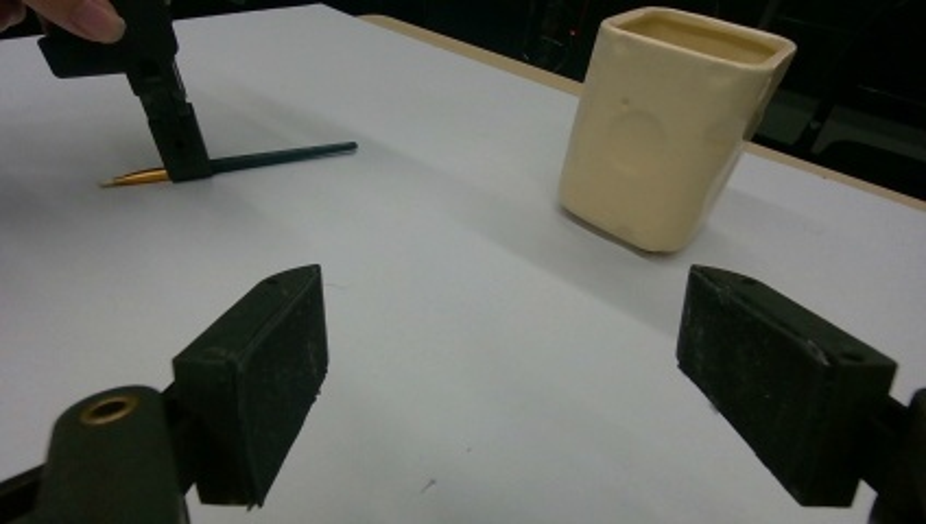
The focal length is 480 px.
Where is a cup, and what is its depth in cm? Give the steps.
Position in the image: (665, 123)
Edge pixels: (585, 80), (737, 156)
Span in the image = sqrt((737 - 585)**2 + (156 - 80)**2) = 170 px
Physical span ~ 8.4 cm
Distance = focal length * physical span / span in the image = 480 * 8.4 / 170 = 23.7 cm
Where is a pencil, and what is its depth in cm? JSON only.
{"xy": [285, 153], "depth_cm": 31.0}
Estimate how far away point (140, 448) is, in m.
0.052
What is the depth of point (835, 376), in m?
0.065
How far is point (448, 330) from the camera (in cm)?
21.5
